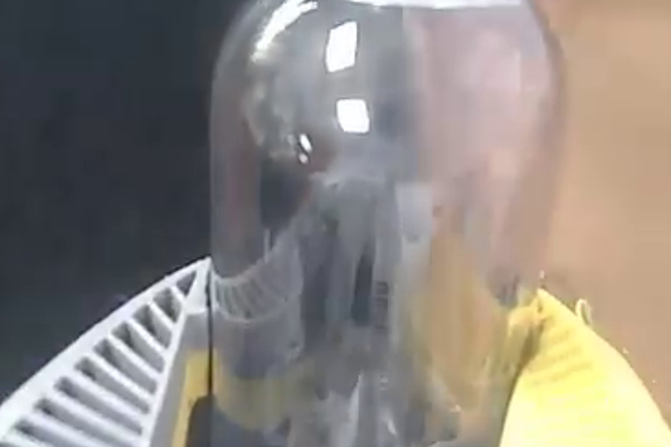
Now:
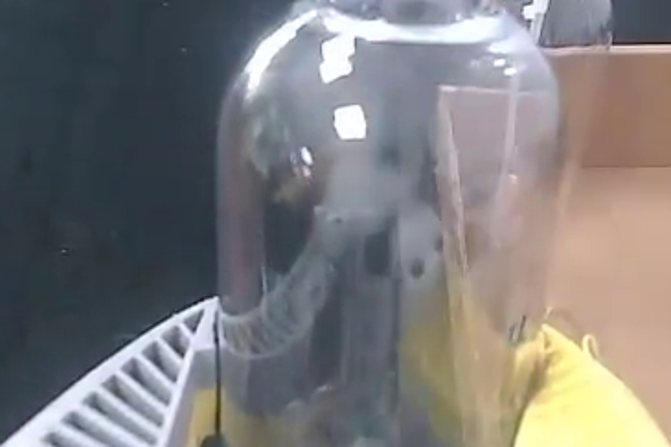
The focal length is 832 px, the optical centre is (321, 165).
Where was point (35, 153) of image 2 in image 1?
out of view
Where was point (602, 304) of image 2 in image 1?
[577, 158]
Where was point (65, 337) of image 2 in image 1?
out of view
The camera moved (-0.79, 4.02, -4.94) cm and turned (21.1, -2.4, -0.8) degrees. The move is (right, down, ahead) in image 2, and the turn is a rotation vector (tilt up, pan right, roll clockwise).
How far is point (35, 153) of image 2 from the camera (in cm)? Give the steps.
In image 1: out of view, so can't triangulate
Depth by eye ≈ 32.8 cm
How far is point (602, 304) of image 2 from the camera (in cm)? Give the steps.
In image 1: (577, 158)
Lens distortion: small
Without the rotation = (577, 158) rotated by (-21.1, 2.4, 0.8) degrees = (633, 485)
Shift in y = 485 - 304 = 181 px
Pixels from centre = 485 - 165 = 320 px
Depth = (focal length * move down - pixels from centre * move ahead) / shift = (832 * 4.02 - 320 * (-4.94)) / 181 = (3344.64 - (-1580.8)) / 181 = 4925.44 / 181 = 27.2 cm
